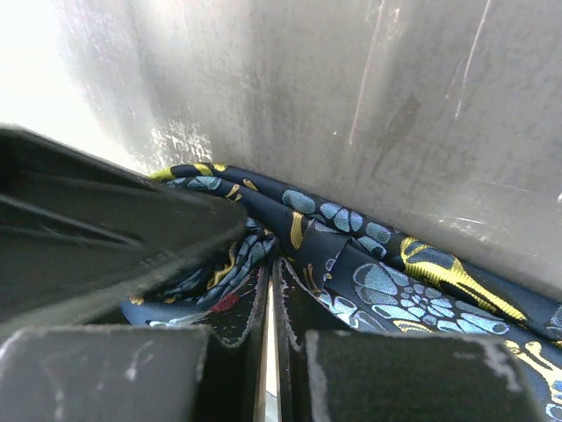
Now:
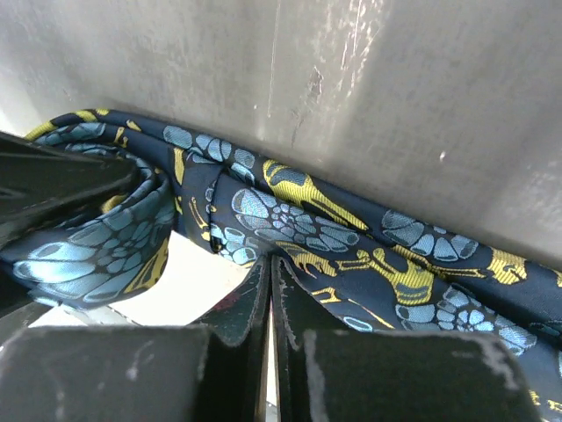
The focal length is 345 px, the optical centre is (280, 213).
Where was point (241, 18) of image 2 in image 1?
[331, 40]
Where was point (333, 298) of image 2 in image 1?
hidden
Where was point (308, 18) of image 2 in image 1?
[412, 41]
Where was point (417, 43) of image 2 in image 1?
[550, 70]
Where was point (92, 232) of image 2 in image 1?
moved
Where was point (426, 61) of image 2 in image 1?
[559, 91]
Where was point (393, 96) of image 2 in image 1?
[508, 128]
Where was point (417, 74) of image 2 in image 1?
[544, 104]
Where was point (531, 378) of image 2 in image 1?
out of view
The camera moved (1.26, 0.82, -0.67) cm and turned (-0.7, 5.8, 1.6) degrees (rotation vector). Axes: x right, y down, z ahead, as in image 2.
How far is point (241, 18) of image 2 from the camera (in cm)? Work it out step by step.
Same point in image 1: (331, 40)
Lens distortion: small
With the camera's turn undone = (331, 40) rotated by (0.7, -5.8, -1.6) degrees = (291, 35)
Shift in x = 291 - 241 = 50 px
Pixels from centre = 291 - 280 = 11 px
Depth = (focal length * move right - pixels from centre * move ahead) / shift = (345 * 1.26 - 11 * (-0.67)) / 50 = (434.7 - (-7.37)) / 50 = 442.07 / 50 = 8.8 cm
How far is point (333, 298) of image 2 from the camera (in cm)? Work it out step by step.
Same point in image 1: hidden, so can't triangulate
Depth by eye: about 12.3 cm
